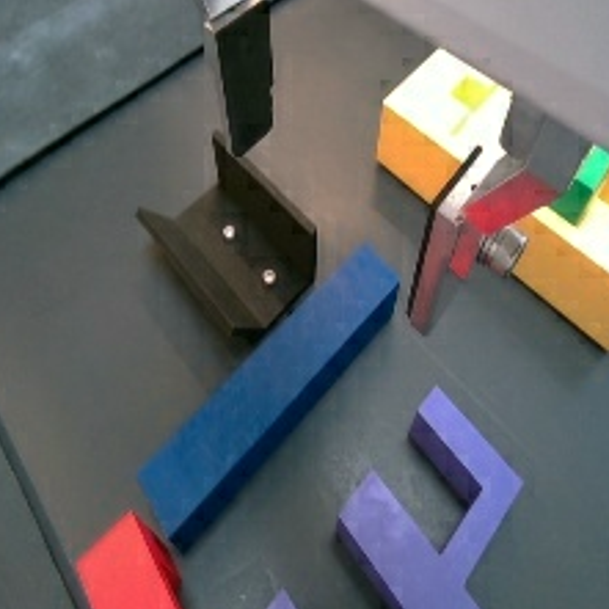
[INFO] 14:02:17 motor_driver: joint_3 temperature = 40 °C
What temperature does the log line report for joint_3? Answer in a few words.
40 °C

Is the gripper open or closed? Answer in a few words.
It is open.

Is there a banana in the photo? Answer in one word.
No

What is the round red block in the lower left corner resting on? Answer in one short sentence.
The red block isn't round but has flat faces and edges, and it rests on a dark grey surface.

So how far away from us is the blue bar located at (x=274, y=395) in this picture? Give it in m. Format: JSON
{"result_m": 0.276}

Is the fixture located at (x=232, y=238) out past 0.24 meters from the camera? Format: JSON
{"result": true}

